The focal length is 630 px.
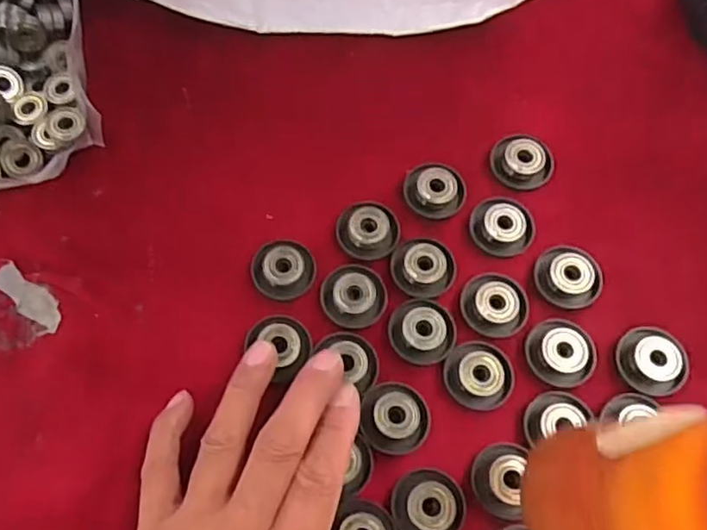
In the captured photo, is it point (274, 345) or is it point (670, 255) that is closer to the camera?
point (274, 345)

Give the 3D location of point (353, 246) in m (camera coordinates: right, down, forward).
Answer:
(-0.001, -0.010, 0.335)

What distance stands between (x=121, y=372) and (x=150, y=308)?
3.7 cm

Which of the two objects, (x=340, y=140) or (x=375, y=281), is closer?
(x=375, y=281)

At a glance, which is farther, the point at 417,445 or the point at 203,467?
the point at 417,445

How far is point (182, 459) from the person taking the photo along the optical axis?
0.28m

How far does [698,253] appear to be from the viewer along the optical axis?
35.2 cm

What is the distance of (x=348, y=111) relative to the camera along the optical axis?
0.37 metres

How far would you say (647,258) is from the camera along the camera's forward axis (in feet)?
1.14

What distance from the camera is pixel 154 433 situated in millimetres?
286

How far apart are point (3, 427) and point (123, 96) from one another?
191 millimetres

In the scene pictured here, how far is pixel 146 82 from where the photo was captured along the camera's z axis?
35.6cm

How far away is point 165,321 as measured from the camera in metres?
0.32

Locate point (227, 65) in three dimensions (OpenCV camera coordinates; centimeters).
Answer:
(-7.6, -11.9, 36.8)

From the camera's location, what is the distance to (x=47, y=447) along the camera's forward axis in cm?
29.3

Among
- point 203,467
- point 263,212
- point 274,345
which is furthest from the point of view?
point 263,212

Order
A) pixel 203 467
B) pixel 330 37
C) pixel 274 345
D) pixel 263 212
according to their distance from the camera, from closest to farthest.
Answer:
pixel 203 467 → pixel 274 345 → pixel 263 212 → pixel 330 37

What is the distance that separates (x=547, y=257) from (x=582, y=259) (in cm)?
1.8

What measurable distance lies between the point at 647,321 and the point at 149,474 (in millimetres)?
257

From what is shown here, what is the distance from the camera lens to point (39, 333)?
30.6 cm

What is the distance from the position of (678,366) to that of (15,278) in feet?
1.10

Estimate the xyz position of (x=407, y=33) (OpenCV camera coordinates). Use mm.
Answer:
(31, -138, 380)

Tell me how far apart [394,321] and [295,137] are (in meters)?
0.12
